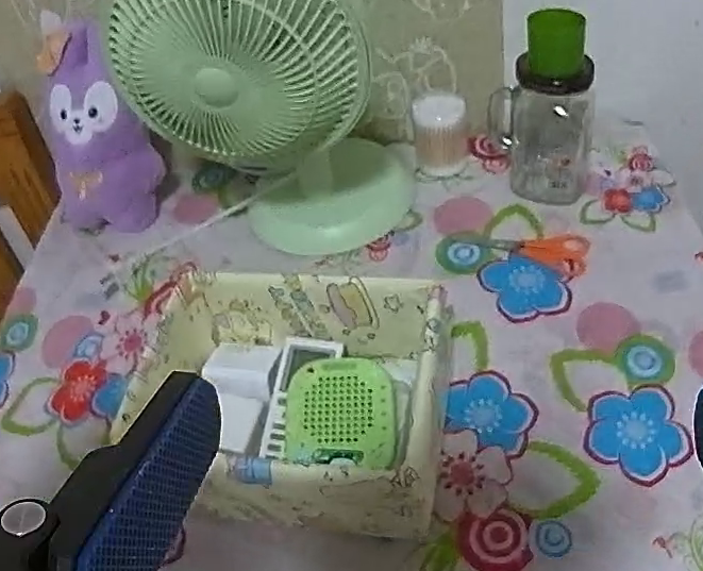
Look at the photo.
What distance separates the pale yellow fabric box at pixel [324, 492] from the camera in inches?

I'd say 14.6 inches.

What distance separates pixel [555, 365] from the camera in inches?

I'd say 19.5 inches.

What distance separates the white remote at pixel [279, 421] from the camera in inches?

I'd say 17.8 inches.

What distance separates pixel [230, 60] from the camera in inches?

I'd say 17.1 inches.

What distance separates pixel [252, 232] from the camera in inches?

I'd say 26.2 inches.

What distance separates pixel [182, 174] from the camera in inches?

I'd say 29.9 inches.

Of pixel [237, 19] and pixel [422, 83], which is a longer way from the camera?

Pixel [422, 83] is further.

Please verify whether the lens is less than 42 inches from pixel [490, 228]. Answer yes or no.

Yes.

